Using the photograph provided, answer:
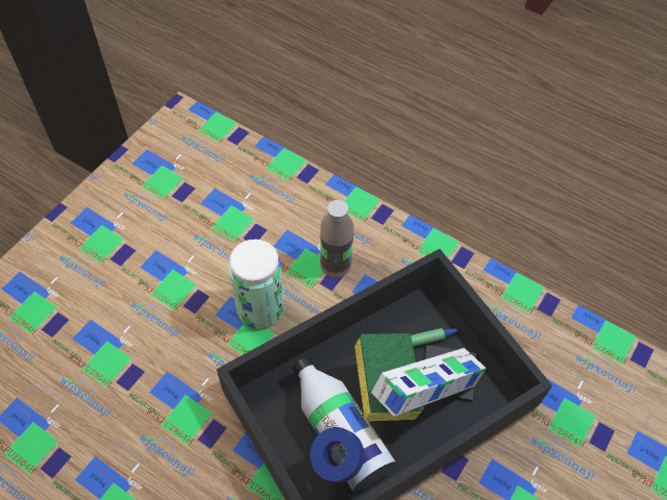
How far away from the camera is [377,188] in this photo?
2.39 meters

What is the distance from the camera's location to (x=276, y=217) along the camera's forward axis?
4.173 feet

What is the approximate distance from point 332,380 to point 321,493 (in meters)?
0.15

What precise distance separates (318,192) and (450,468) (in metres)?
0.51

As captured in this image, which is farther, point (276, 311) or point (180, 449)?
point (276, 311)

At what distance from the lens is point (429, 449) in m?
1.06

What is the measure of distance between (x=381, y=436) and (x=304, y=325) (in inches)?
7.50

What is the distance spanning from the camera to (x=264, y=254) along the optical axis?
1.06 m

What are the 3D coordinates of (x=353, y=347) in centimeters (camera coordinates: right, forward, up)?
(3.1, 114.3, -14.7)

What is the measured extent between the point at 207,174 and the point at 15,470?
1.840ft

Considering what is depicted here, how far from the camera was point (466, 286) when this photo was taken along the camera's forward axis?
1120 millimetres

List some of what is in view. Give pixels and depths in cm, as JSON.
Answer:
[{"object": "bottle", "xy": [342, 413], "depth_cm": 101.6}, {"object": "box", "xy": [427, 380], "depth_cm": 99.7}, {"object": "jar", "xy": [256, 283], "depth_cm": 104.5}]

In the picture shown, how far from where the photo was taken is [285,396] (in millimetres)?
1099

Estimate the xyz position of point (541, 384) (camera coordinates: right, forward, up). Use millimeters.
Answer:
(284, 1039, -184)

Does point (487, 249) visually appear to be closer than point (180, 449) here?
No

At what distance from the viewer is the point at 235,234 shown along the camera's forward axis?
1251mm

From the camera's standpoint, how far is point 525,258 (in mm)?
2256
